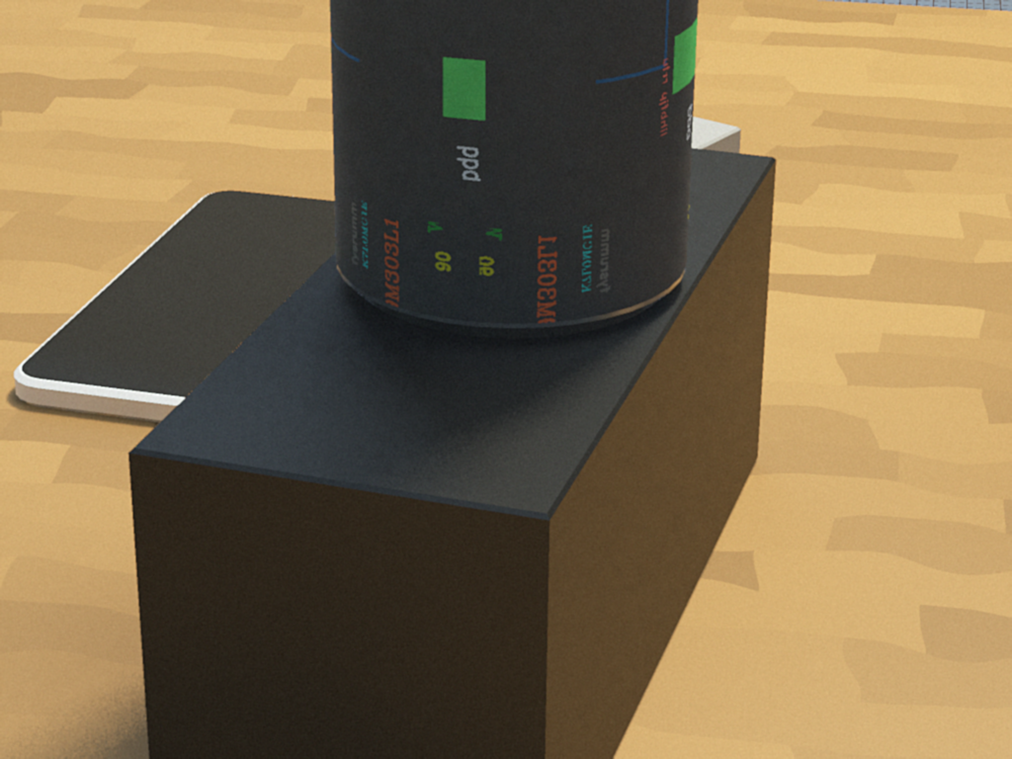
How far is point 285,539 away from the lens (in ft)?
1.347

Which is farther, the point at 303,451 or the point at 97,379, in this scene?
the point at 97,379

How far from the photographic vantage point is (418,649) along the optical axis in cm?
41.1

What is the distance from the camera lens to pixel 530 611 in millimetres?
401

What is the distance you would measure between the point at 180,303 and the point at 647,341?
23.6cm

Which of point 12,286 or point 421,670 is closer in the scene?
point 421,670

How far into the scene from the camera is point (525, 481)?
0.403m

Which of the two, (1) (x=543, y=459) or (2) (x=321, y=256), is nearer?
(1) (x=543, y=459)

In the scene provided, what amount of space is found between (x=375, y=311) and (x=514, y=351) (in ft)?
0.112

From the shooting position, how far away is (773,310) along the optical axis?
2.231 feet

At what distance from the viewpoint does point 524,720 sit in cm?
41.1

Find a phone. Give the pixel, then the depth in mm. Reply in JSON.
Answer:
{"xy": [181, 306], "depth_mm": 658}

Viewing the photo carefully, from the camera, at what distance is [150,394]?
60.6cm

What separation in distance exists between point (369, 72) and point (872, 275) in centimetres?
29.7

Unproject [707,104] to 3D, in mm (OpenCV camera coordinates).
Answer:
(75, -102, 854)

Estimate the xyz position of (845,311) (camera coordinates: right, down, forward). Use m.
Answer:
(0.100, -0.020, 0.680)

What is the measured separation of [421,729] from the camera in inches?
16.48

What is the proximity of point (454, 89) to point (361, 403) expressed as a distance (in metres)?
0.062
